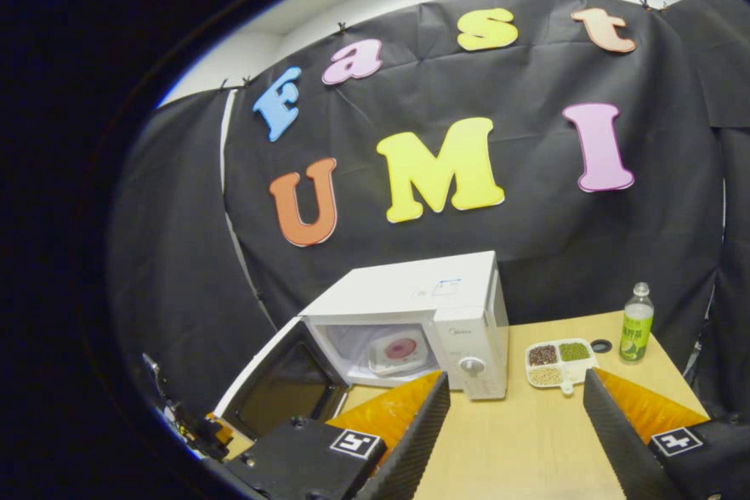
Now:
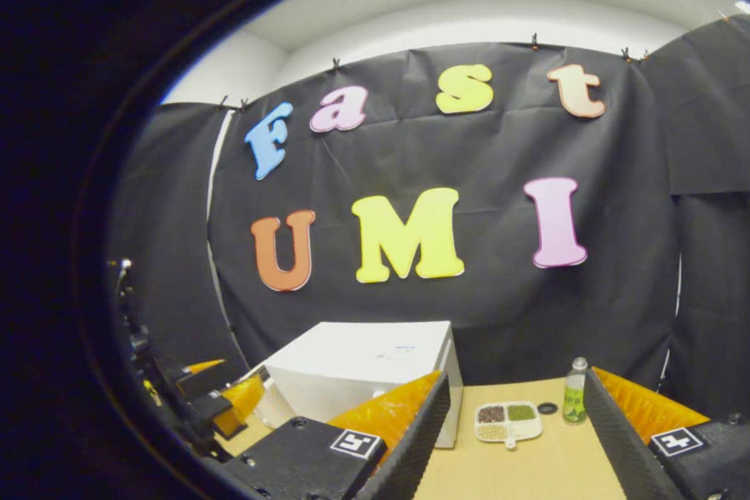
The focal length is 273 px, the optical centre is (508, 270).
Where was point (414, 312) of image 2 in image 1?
[454, 247]
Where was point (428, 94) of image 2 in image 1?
[449, 36]
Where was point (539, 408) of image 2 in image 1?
[593, 346]
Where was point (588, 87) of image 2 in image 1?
[615, 27]
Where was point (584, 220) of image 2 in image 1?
[628, 146]
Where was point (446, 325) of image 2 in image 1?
[491, 255]
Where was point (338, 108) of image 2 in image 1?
[350, 60]
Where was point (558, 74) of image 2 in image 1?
[582, 15]
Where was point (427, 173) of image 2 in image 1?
[456, 105]
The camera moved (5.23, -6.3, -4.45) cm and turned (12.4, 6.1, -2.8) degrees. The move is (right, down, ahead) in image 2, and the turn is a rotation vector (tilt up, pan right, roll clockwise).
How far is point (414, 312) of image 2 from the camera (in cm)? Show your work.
In image 1: (454, 247)
Lens distortion: too large to triangulate
Depth by eye ≈ 85.0 cm
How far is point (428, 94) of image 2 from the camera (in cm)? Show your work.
In image 1: (449, 36)
Lens distortion: too large to triangulate
Depth by eye ≈ 77.2 cm
